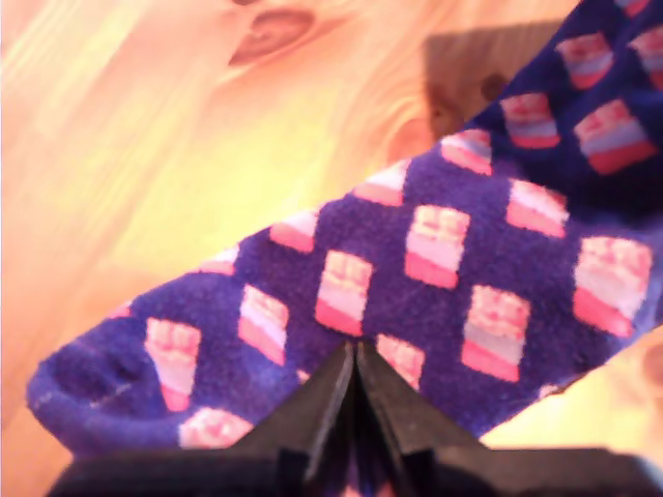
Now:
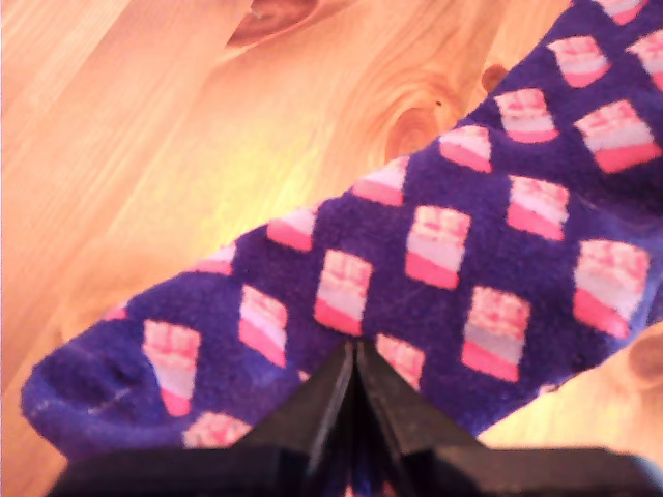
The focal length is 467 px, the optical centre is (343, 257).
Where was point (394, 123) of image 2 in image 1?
[394, 135]
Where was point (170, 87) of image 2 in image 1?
[173, 109]
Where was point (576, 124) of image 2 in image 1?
[575, 129]
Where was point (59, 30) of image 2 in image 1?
[65, 58]
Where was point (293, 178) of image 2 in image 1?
[296, 193]
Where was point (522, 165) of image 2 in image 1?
[523, 169]
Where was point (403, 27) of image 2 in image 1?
[400, 41]
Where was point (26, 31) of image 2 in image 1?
[33, 60]
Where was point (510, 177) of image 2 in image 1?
[510, 180]
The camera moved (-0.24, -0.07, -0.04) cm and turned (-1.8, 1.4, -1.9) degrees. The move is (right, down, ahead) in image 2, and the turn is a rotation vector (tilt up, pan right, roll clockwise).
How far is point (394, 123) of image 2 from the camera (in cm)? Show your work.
Same point in image 1: (394, 135)
Lens distortion: small
With the camera's turn undone = (394, 135) rotated by (1.8, -1.4, 1.9) degrees = (387, 121)
Shift in x = 387 - 394 = -7 px, too small to triangulate
Depth by eye ≈ 16.5 cm
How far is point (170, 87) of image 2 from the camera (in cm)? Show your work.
Same point in image 1: (173, 109)
Lens distortion: small
With the camera's turn undone = (173, 109) rotated by (1.8, -1.4, 1.9) degrees = (163, 85)
Shift in x = 163 - 170 = -7 px, too small to triangulate
Depth by eye ≈ 17.3 cm
